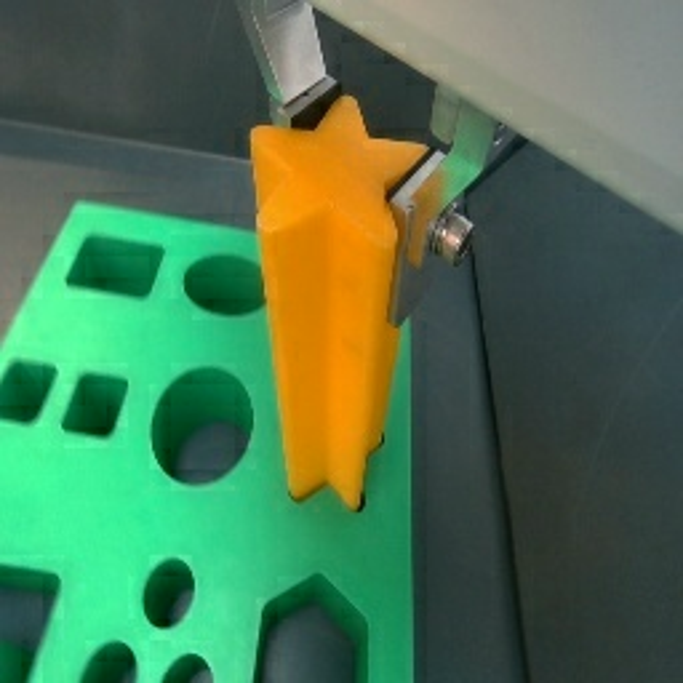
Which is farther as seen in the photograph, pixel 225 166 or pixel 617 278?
pixel 225 166

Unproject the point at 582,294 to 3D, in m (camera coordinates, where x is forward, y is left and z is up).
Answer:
(0.269, -0.162, 0.023)

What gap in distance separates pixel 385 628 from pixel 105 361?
174 millimetres

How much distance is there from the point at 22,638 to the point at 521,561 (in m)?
0.251

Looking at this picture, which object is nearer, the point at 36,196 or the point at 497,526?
the point at 497,526

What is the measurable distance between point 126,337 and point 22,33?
0.857 ft

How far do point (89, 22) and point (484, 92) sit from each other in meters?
0.379

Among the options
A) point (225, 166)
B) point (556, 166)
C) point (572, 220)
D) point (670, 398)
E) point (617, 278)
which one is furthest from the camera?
point (225, 166)

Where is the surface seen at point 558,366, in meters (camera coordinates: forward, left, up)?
(0.263, -0.143, -0.012)

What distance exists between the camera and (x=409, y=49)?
7.9 cm

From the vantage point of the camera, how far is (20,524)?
7.18 inches

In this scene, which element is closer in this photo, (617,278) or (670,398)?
(670,398)

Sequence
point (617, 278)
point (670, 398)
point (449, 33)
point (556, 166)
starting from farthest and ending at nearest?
point (556, 166)
point (617, 278)
point (670, 398)
point (449, 33)

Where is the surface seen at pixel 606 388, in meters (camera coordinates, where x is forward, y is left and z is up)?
(0.238, -0.158, -0.020)

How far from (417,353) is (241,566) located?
6.91 inches

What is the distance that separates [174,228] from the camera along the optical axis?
0.268 meters

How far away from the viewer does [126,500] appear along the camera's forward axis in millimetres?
192

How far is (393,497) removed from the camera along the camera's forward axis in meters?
0.207

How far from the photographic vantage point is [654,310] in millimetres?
235

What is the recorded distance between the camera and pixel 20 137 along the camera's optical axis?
1.203 ft

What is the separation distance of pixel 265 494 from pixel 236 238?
13.0cm

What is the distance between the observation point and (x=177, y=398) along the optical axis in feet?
0.748

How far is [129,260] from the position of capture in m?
0.269
